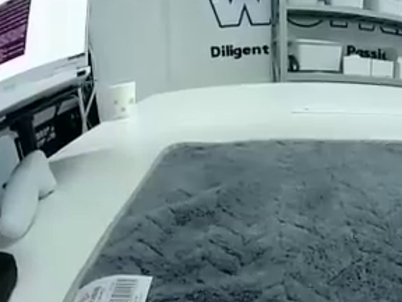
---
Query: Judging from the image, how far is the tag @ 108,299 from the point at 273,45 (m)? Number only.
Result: 2.81
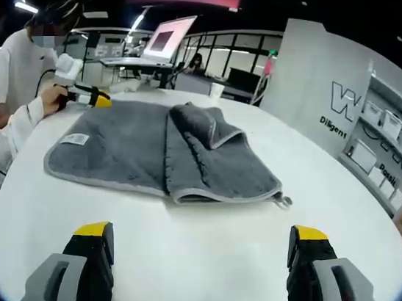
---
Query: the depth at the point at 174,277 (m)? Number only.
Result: 0.10
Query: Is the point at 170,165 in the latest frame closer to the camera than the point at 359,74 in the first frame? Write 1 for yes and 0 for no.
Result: 1
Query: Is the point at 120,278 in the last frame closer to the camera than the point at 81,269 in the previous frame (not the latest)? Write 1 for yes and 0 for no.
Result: 1
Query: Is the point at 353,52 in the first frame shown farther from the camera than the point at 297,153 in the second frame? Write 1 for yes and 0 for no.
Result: 1
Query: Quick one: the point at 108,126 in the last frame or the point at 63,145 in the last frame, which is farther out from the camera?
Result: point at 108,126 in the last frame
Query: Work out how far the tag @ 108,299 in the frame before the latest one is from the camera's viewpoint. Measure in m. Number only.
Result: 0.14
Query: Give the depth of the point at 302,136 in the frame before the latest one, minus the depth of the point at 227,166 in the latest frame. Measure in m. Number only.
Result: 0.17
